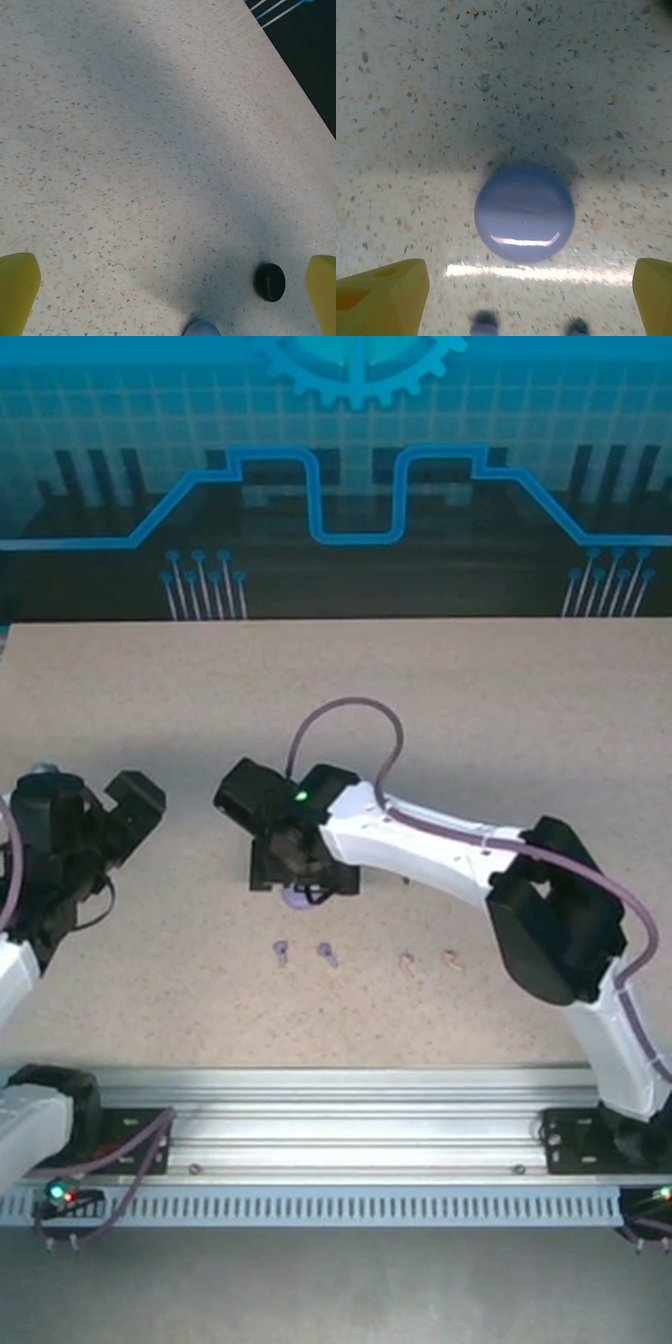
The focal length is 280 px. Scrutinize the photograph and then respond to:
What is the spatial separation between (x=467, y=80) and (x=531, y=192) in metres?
0.065

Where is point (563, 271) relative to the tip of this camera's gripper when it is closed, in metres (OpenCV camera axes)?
(0.024, 0.022, 0.056)

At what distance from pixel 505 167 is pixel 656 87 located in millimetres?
84

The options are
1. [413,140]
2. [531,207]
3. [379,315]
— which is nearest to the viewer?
[379,315]

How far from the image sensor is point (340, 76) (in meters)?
0.151

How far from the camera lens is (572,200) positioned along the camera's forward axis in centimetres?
14.1

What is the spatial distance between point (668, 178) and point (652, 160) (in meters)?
0.013

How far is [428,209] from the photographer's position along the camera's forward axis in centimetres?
15.6

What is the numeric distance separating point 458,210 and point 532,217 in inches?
1.81

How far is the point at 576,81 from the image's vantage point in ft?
0.432

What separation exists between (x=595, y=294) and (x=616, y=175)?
0.068 metres

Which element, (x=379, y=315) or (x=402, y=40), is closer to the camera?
(x=379, y=315)

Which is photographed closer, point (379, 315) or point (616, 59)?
point (379, 315)

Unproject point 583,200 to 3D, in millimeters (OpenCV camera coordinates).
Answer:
(42, 17, 140)

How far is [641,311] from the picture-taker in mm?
85

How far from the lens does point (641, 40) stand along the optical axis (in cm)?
12.4

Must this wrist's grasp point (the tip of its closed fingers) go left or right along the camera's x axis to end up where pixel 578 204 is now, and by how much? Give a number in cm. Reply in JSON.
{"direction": "right", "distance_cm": 3.0}

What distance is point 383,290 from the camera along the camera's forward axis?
7.2 cm

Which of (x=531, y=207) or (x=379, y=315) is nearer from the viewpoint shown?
(x=379, y=315)

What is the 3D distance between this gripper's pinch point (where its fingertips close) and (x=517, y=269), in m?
0.064

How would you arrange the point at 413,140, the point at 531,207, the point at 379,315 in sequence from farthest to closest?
the point at 413,140, the point at 531,207, the point at 379,315

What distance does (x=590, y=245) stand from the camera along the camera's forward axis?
0.471 feet

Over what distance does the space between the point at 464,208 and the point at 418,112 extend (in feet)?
0.185

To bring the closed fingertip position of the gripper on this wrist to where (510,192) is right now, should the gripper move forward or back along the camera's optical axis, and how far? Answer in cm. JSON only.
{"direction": "forward", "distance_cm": 3.6}

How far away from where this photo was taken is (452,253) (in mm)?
158

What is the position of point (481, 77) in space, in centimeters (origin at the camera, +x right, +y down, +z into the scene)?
(-1.1, -4.6, 13.9)

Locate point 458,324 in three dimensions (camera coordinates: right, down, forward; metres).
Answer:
(-0.027, 0.094, 0.165)
